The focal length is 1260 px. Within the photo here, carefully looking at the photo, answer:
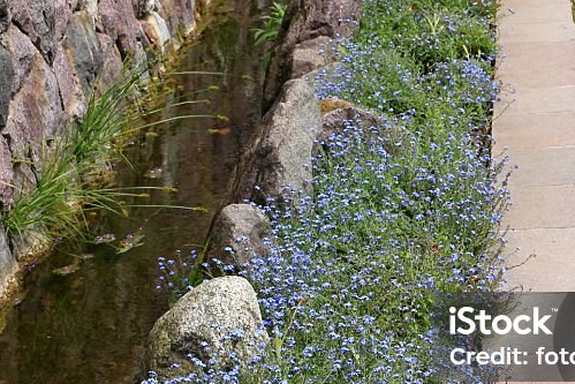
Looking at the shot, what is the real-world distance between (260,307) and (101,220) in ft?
6.86

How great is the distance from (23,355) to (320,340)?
1719 millimetres

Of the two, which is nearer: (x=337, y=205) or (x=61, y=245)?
(x=337, y=205)

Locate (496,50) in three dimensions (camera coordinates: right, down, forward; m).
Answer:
(1.28, -0.87, 7.67)

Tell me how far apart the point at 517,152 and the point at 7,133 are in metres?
2.64

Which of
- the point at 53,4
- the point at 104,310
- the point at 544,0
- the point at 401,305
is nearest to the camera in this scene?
the point at 401,305

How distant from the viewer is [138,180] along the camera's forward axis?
7.30 meters

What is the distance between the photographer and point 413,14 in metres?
7.83

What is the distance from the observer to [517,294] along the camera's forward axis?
5.24 m

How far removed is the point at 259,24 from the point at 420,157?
404cm

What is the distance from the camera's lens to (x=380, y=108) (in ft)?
21.7

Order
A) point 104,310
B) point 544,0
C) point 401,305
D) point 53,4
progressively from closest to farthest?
point 401,305
point 104,310
point 53,4
point 544,0

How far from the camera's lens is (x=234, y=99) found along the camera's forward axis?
8.35 metres

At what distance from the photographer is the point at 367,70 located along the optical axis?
273 inches

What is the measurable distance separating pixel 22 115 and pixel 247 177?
139 centimetres

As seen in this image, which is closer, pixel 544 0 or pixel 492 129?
pixel 492 129

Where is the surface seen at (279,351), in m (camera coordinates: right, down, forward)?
(-0.03, 0.58, 4.59)

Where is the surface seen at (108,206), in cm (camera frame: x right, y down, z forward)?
(-98, 8, 693)

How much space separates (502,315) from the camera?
5.10m

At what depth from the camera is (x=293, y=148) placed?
5.91 m

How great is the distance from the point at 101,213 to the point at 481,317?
265 cm

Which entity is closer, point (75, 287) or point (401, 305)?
point (401, 305)

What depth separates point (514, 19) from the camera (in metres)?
8.43
